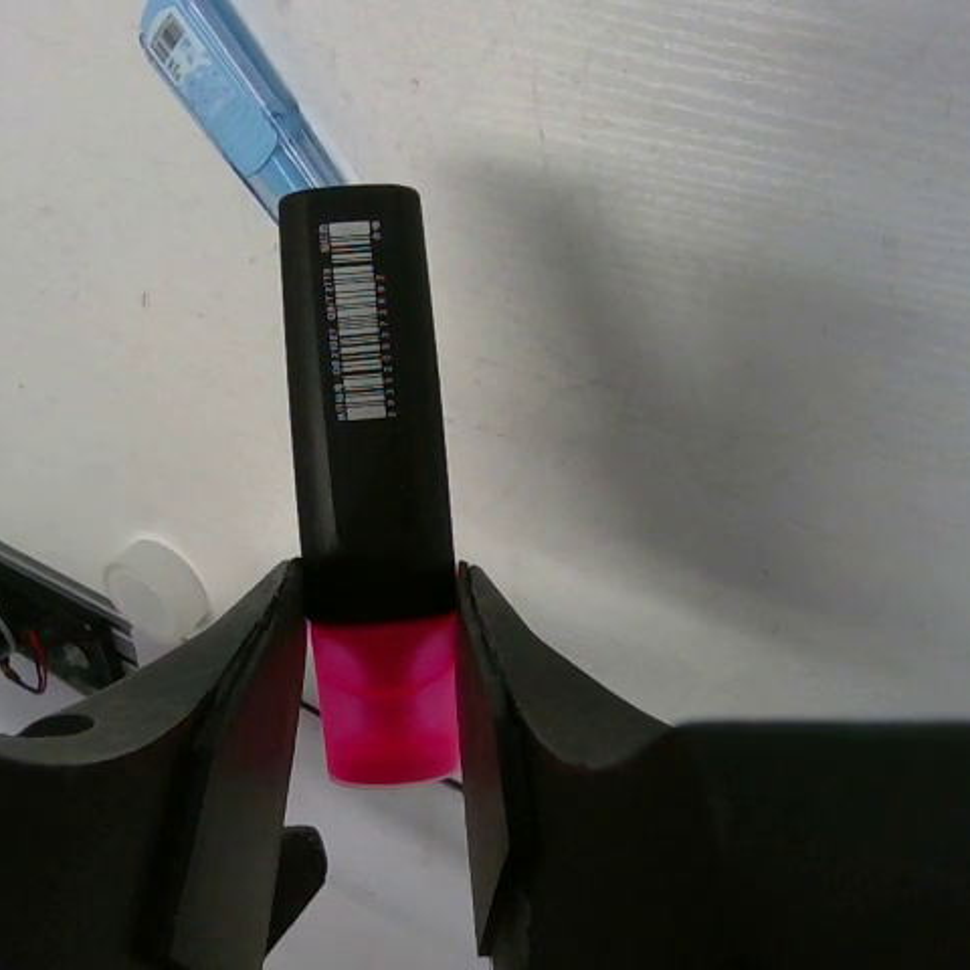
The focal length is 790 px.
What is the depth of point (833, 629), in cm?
22.5
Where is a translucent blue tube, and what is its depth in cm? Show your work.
Position in the image: (239, 102)
Edge pixels: (198, 124), (277, 71)
Apparent span = sqrt((277 - 198)**2 + (124 - 71)**2) = 95 px
True span ~ 2.6 cm
Depth = focal length * true span / apparent span = 790 * 2.6 / 95 = 21.6 cm
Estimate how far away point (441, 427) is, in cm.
13.8
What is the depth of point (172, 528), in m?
0.367
